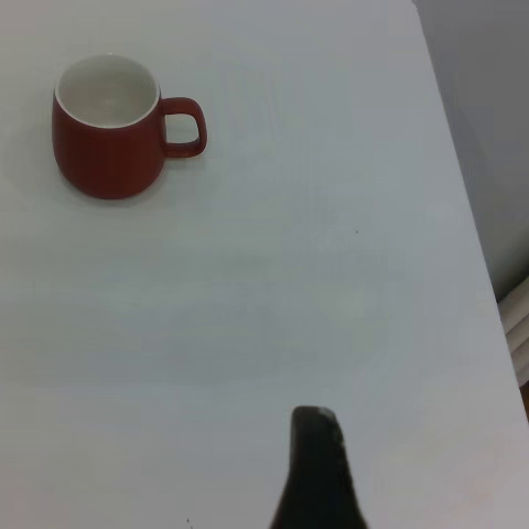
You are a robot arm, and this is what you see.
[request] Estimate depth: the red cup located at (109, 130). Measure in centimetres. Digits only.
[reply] 48.3
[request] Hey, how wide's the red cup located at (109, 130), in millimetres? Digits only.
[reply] 101
